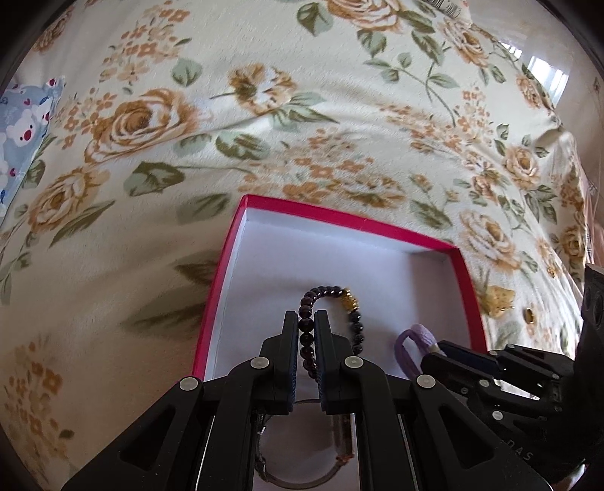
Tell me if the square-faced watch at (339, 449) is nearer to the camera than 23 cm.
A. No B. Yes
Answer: B.
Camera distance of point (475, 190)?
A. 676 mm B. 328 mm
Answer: B.
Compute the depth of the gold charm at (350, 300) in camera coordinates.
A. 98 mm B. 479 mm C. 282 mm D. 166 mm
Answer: D.
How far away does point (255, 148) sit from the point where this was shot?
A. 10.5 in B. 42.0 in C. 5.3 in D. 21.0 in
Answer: A.
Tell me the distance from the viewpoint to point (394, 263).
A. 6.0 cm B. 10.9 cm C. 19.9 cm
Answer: C.
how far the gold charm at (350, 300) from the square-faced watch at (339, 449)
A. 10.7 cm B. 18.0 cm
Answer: A.
